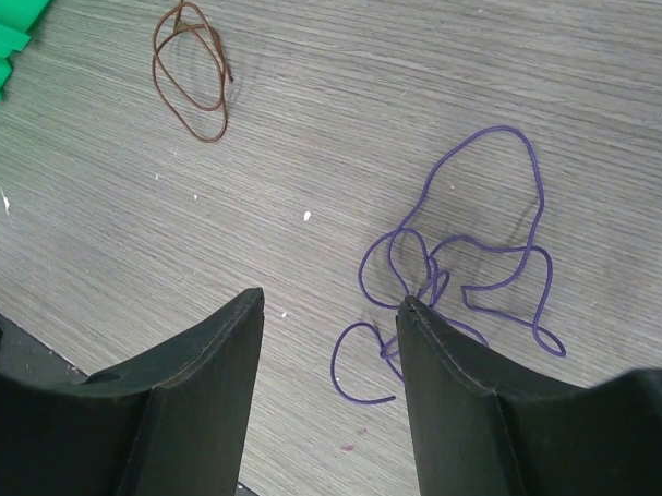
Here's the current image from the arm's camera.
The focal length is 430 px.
depth from camera for the spot at (79, 198)
In centimeters, please. 31.7 centimeters
What depth does the camera see the spot at (94, 279) at in centimeters? 32.1 centimeters
what depth is the spot at (482, 32) at
In centimeters, please. 19.6 centimeters
How much farther than the spot at (594, 390) is the spot at (295, 150) from the camera in centimeters? 20.1 centimeters
